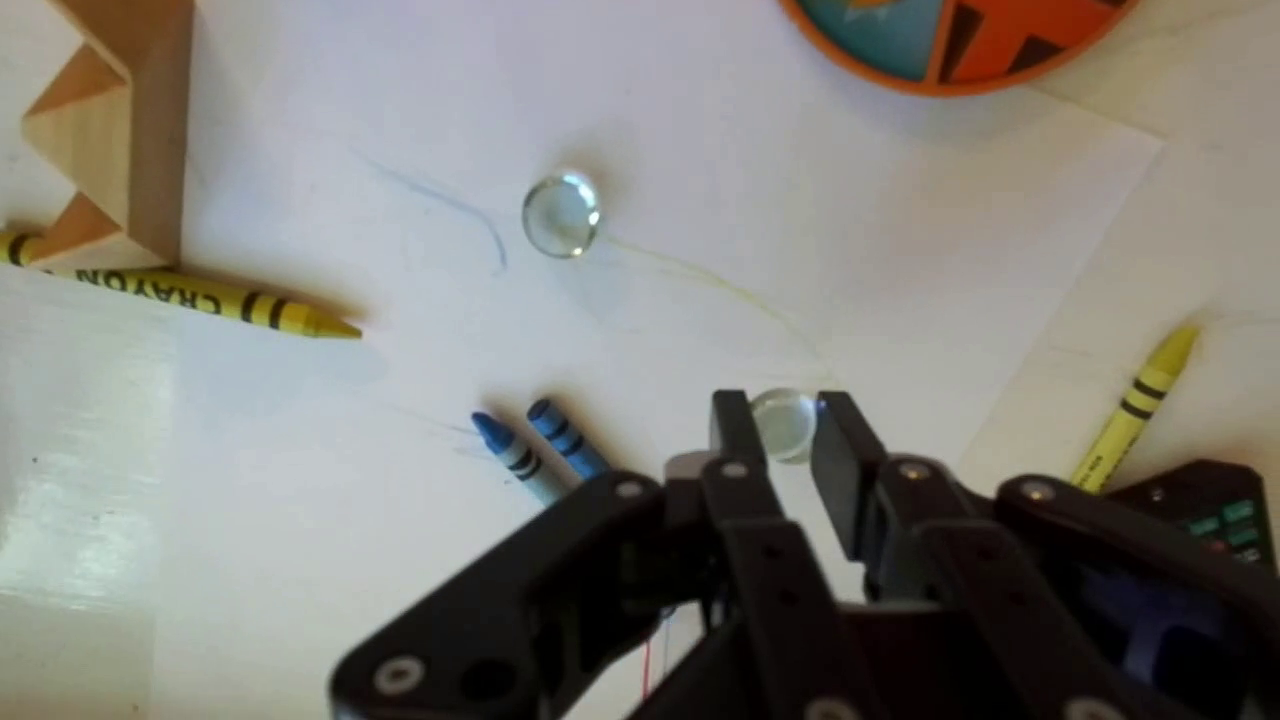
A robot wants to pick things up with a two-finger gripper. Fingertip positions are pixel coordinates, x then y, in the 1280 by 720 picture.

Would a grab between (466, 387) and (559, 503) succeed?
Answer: Yes

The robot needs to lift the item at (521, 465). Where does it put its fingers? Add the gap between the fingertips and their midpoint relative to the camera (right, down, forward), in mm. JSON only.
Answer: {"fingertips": [[463, 361], [567, 521]], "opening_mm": 59, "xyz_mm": [-35, 23, 205]}

